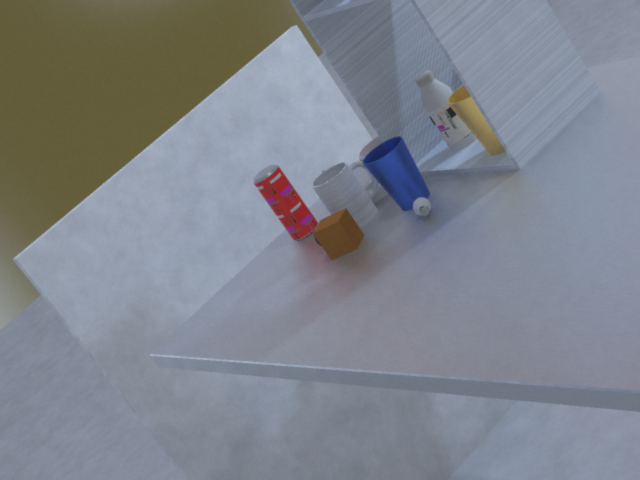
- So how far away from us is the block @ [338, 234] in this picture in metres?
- 2.16 metres, roughly.
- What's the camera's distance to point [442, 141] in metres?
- Point [442, 141] sits about 2.34 metres away.
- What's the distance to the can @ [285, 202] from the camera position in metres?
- 2.34 metres.
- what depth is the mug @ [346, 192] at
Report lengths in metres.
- Roughly 2.22 metres from the viewpoint.
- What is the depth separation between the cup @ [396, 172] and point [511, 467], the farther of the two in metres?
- by 0.70 metres
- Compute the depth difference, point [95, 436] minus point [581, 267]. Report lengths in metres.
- The gap is 2.85 metres.
